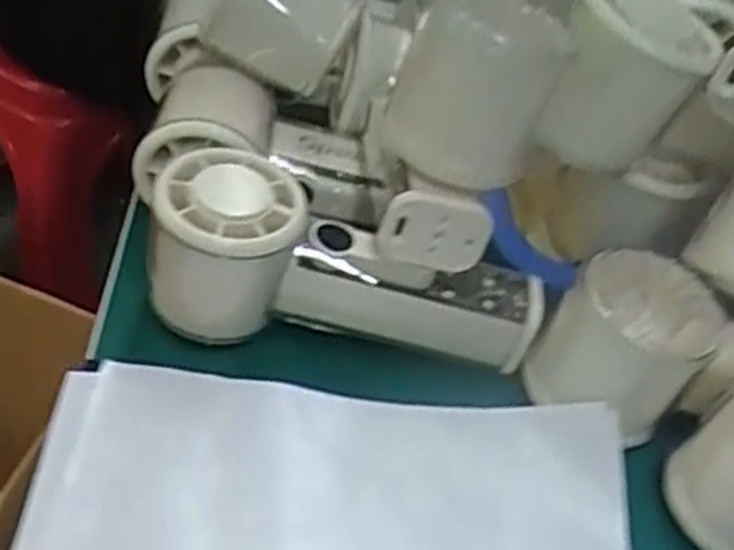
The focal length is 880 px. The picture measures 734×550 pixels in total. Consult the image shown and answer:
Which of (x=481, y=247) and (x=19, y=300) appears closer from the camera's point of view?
(x=481, y=247)

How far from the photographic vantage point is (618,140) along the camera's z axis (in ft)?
1.168

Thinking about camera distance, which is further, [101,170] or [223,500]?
[101,170]

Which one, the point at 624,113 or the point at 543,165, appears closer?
the point at 624,113

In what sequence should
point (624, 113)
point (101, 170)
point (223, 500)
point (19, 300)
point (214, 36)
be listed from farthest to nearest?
point (101, 170) → point (19, 300) → point (214, 36) → point (624, 113) → point (223, 500)

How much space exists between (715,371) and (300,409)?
152 mm

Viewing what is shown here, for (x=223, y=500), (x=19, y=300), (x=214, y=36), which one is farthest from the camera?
(x=19, y=300)

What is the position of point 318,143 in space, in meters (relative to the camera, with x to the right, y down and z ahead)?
(-0.022, -0.058, 0.392)

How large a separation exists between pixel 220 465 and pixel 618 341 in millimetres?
149

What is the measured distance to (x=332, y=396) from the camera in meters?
0.339

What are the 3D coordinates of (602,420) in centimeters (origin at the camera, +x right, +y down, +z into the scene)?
(8.5, 5.2, 32.2)

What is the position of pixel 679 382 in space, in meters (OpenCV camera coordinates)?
(0.113, 0.039, 0.325)

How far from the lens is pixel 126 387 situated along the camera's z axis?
330mm

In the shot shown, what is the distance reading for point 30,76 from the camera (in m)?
0.924

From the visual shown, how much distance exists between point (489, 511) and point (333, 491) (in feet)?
0.182

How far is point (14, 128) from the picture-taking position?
1.023 metres

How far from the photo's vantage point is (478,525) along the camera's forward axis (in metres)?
0.312

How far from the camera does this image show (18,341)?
0.836 metres

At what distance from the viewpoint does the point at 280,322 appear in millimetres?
355

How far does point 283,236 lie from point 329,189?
0.072 m

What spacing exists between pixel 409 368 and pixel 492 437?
0.143 feet

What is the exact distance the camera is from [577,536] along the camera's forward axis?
30.7cm

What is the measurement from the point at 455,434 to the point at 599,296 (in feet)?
0.241
